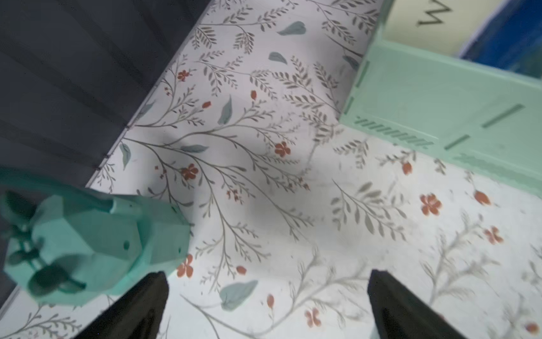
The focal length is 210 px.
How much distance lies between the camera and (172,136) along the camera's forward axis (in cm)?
20.1

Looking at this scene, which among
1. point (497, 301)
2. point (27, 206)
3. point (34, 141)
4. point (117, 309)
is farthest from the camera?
point (34, 141)

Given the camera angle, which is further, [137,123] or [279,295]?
[137,123]

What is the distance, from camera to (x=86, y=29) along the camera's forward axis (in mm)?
175

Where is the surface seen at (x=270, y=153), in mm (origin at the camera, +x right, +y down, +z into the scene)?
(-1, -13, 188)

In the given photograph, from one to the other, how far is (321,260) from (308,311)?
0.109 feet

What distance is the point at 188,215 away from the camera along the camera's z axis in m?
0.182

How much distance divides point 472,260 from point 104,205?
0.763 feet

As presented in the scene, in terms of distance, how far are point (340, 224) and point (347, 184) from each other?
30 mm

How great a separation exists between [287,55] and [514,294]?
0.242m

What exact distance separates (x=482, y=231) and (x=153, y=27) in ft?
1.097

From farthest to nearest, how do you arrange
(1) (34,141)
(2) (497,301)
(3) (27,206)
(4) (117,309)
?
(1) (34,141) → (2) (497,301) → (3) (27,206) → (4) (117,309)

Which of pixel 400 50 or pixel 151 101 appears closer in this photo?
pixel 400 50

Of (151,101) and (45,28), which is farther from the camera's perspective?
(151,101)

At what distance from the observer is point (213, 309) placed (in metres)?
0.164

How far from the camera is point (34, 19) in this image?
14.8 centimetres

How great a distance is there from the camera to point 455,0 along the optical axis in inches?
3.47

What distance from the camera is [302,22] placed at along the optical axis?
0.221 m

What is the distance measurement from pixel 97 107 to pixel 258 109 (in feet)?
0.520

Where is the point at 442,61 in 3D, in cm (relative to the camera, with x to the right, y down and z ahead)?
(7.9, -4.7, 10.0)

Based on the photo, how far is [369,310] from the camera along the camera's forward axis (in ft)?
0.505

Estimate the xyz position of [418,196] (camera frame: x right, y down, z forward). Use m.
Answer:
(0.112, 0.019, 0.168)

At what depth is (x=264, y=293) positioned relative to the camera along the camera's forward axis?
0.535ft
